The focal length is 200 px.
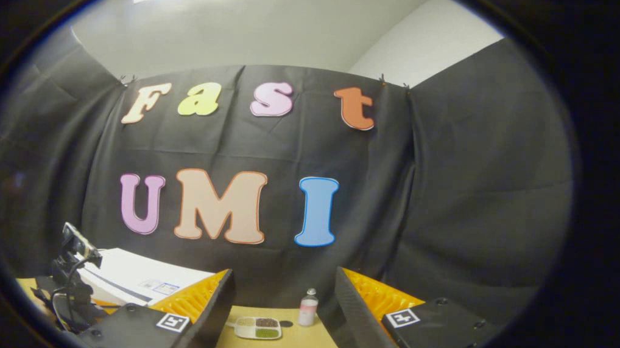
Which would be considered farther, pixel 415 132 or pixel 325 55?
pixel 325 55

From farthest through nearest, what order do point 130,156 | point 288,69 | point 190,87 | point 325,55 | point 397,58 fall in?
point 325,55
point 397,58
point 288,69
point 190,87
point 130,156

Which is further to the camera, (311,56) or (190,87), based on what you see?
(311,56)

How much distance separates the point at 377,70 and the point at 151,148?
68.42 inches

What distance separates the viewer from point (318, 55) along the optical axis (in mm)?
1702

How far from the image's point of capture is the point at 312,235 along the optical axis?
75.7 cm

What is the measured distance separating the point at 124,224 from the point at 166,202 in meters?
0.28

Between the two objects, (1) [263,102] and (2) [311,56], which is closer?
(1) [263,102]

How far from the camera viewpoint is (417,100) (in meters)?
0.94

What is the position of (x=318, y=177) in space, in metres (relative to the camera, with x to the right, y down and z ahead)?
(0.038, 0.015, 0.818)

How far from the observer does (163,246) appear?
606mm

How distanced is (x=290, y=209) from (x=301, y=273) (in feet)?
1.03

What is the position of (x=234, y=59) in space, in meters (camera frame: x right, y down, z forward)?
(-0.712, -1.368, 1.599)

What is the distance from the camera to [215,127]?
780 mm

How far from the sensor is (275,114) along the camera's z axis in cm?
85.3

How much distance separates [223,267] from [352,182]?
27.01 inches

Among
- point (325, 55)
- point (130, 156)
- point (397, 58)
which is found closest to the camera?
point (130, 156)

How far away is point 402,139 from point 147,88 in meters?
1.47

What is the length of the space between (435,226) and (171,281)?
3.106 feet

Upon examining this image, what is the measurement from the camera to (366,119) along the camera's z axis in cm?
93.4

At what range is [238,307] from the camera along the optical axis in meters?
0.60

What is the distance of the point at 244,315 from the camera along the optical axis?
0.54 meters

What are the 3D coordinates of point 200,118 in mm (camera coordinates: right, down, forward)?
(-501, -309, 781)
